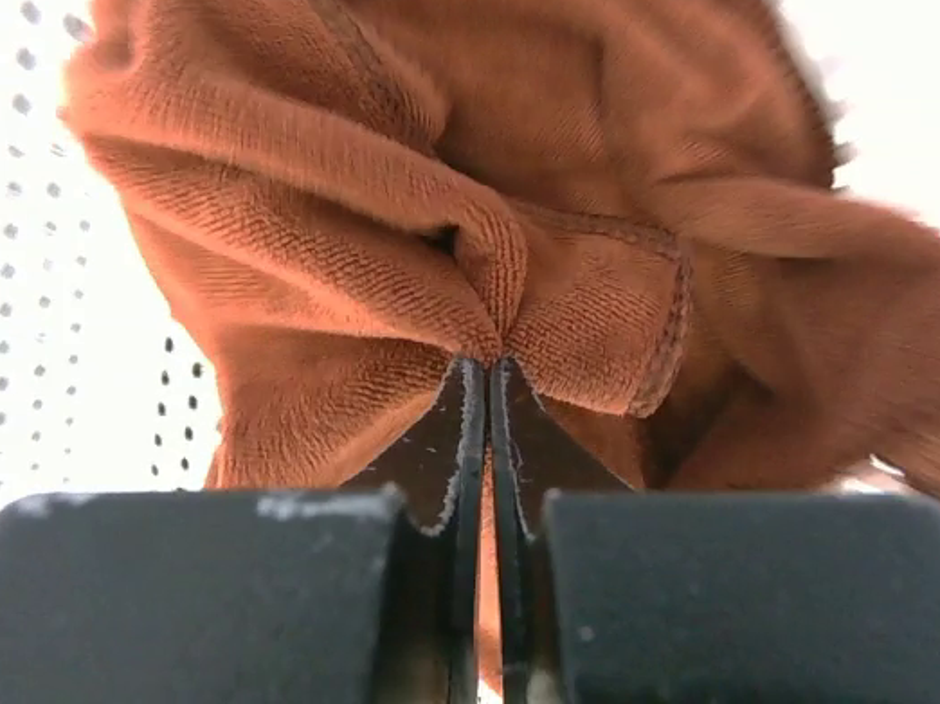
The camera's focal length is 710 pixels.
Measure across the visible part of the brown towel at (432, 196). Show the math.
Physical size ≈ 17.0 cm
Edges: (101, 171), (936, 234)
Apparent size = √((936 - 101)² + (234 - 171)²) = 837 px
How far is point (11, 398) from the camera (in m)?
0.197
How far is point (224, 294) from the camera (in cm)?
16.0
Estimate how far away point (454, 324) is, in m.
0.145
